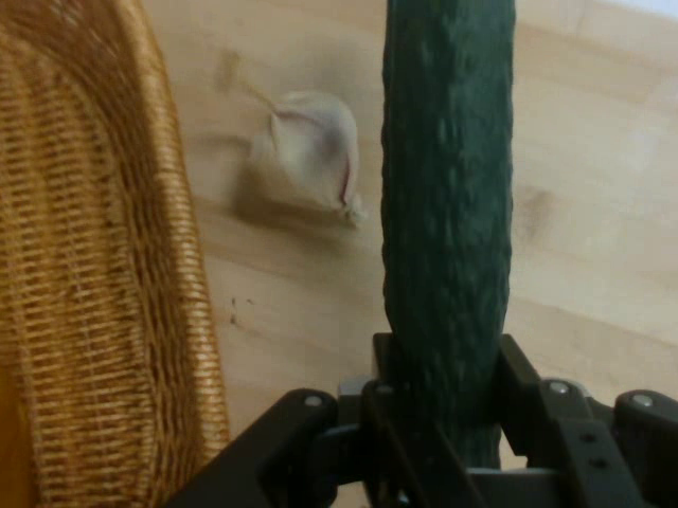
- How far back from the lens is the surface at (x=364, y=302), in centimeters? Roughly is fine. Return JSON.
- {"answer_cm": 27}
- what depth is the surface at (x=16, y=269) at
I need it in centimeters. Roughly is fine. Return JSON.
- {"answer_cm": 25}
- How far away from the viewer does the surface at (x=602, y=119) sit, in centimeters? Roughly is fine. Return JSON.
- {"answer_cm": 27}
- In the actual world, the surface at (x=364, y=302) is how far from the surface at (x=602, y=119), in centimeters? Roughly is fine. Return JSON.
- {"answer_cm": 12}
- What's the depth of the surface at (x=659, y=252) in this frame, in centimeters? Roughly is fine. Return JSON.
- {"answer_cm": 26}
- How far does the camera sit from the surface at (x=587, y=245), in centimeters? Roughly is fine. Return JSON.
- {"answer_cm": 27}
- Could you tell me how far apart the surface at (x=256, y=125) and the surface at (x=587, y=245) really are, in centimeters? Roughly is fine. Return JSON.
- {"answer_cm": 15}
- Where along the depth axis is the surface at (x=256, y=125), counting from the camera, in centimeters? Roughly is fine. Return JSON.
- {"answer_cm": 27}
